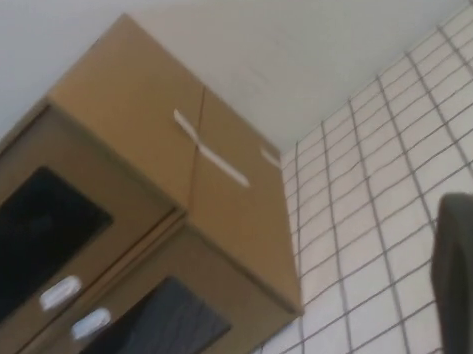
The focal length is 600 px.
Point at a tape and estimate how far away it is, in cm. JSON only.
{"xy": [180, 119], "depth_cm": 59.6}
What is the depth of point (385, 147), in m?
0.610
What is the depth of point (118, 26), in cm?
67.2
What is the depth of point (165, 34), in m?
0.732
